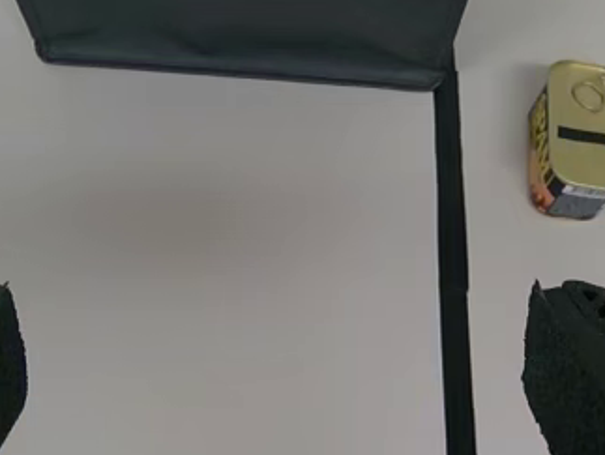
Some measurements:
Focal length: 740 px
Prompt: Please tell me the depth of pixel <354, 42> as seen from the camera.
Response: Approximately 51.0 centimeters

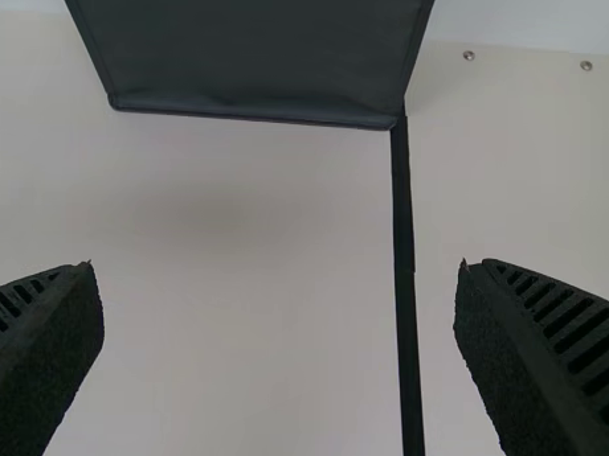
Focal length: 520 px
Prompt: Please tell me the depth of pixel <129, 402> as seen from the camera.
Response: Approximately 41.1 centimeters

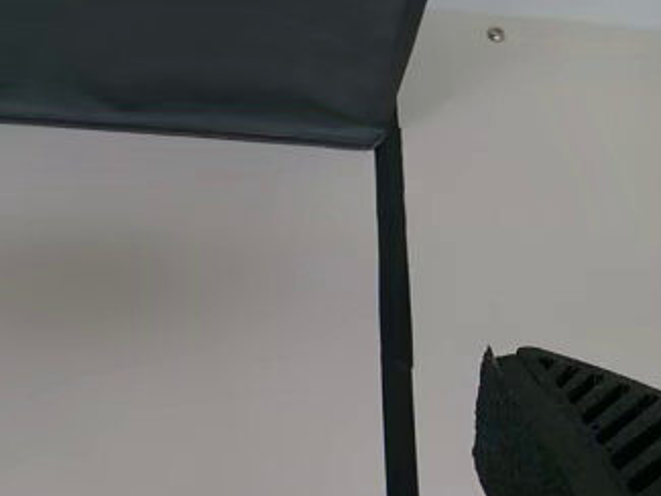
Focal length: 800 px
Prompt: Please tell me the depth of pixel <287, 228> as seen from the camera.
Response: Approximately 51.4 centimeters

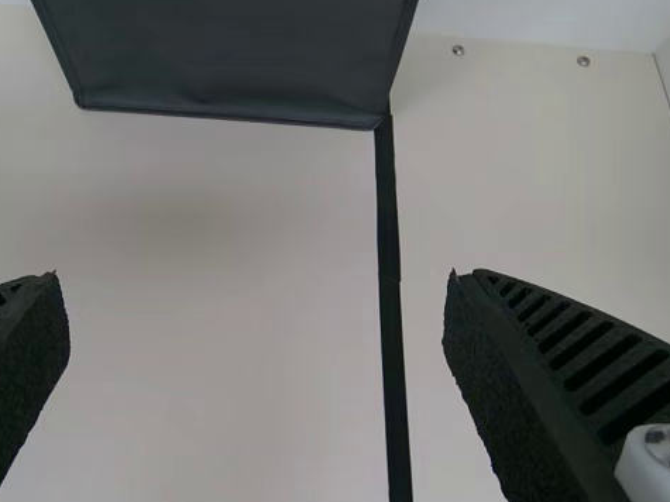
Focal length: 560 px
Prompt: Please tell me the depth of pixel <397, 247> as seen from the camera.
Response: Approximately 49.4 centimeters

